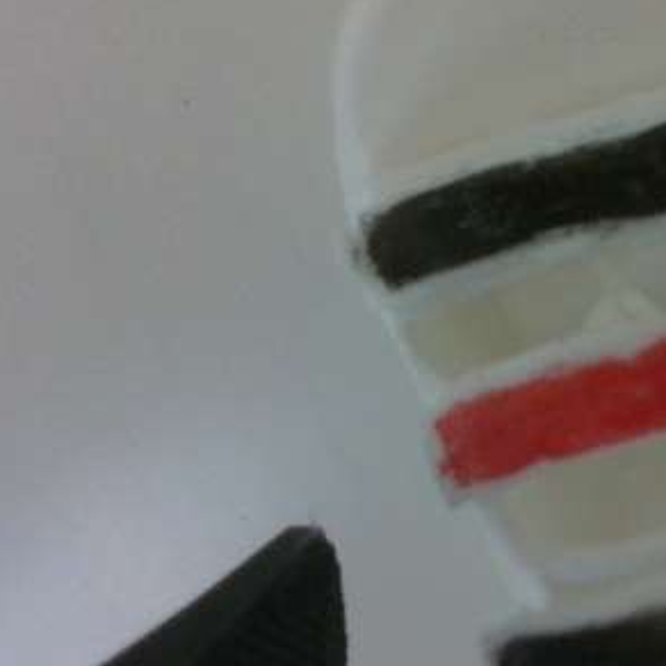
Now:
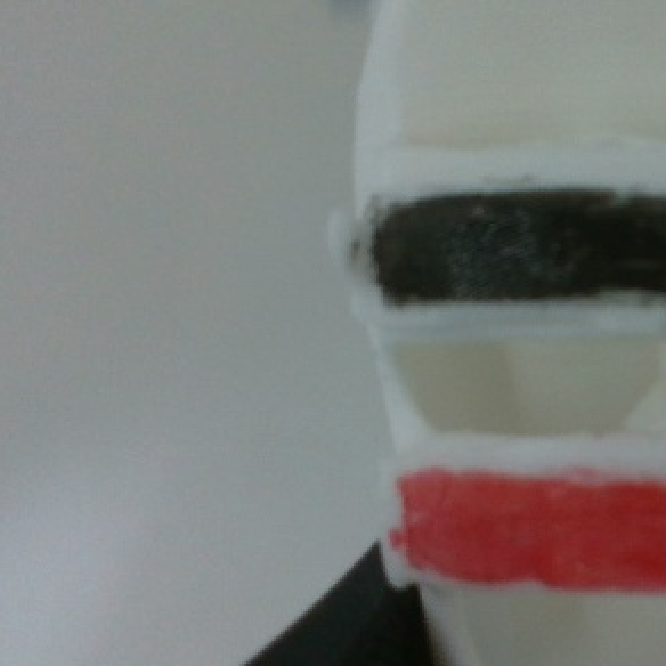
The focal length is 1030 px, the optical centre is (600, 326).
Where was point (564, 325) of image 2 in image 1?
moved
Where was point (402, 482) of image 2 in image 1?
moved
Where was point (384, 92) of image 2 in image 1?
moved
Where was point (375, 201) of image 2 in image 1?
moved
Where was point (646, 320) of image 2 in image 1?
moved
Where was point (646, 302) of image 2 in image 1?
moved
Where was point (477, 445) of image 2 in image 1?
moved
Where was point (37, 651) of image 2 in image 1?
out of view
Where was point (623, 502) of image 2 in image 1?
moved
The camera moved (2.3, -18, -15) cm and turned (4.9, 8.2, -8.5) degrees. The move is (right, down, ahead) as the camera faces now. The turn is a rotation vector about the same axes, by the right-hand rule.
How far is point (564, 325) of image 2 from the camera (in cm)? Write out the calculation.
In image 1: it moved, so can't triangulate
Estimated depth ≈ 7.8 cm
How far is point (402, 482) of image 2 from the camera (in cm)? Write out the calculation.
In image 1: it moved, so can't triangulate
Estimated depth ≈ 8.3 cm
